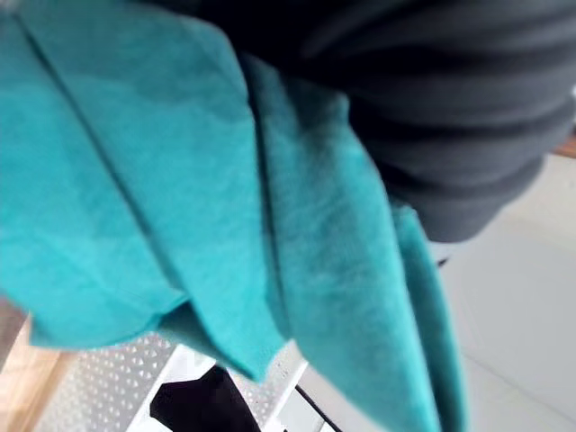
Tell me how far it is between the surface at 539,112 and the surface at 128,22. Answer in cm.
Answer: 9.0 centimeters.
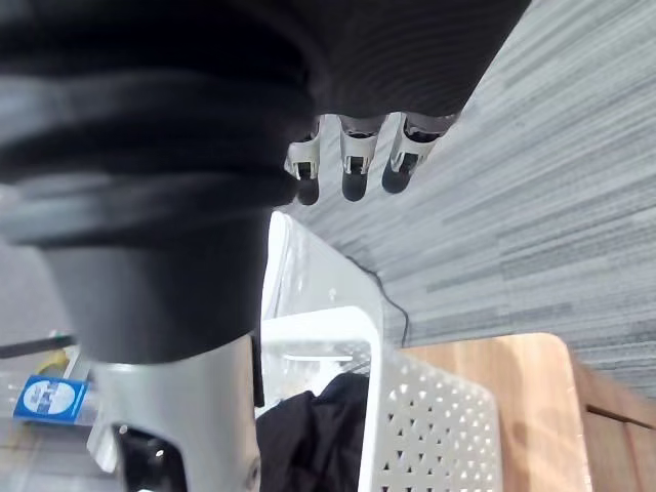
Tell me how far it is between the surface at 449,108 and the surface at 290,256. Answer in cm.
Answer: 74.3 centimeters.
